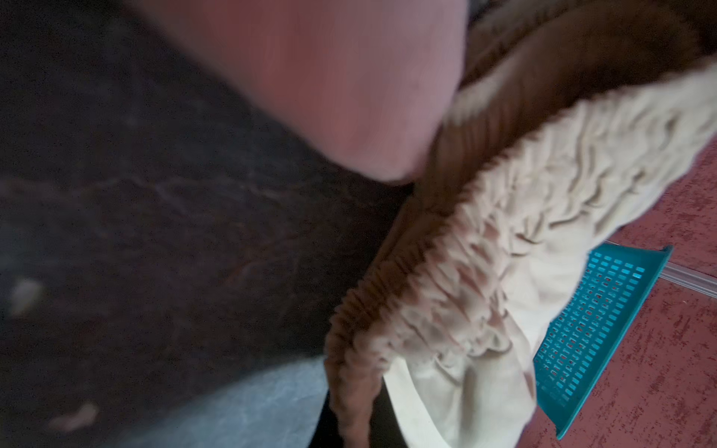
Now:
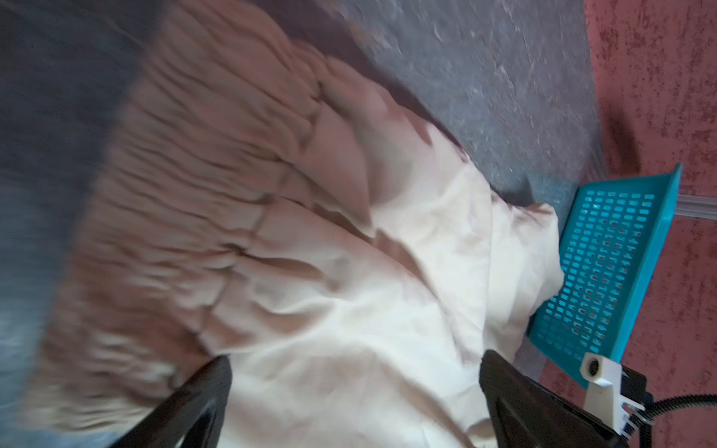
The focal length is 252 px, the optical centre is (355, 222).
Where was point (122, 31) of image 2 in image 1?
[349, 194]
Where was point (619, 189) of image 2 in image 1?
[615, 255]
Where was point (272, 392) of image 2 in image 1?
out of view
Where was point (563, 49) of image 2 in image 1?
hidden
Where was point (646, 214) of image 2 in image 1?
[635, 284]
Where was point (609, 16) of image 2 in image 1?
hidden
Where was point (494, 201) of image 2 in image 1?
hidden
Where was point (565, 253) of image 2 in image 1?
hidden
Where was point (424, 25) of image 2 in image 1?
hidden
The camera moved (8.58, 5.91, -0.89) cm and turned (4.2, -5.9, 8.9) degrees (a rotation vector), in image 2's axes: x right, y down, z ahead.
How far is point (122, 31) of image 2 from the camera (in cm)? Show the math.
Same point in image 1: (349, 194)
Lens distortion: small, but non-square pixels can throw off triangulation
Estimated depth ~ 8.7 cm
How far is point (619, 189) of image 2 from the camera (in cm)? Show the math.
Same point in image 1: (615, 255)
Lens distortion: small
With the camera's turn undone = (615, 255) rotated by (-4.2, 5.9, -8.9) degrees = (681, 231)
Shift in x = 681 - 619 = 62 px
Pixels from centre = 681 - 355 = 326 px
Depth = (focal length * move right - pixels from centre * move ahead) / shift = (252 * 8.58 - 326 * (-0.89)) / 62 = (2162.16 - (-290.14)) / 62 = 2452.3 / 62 = 39.6 cm
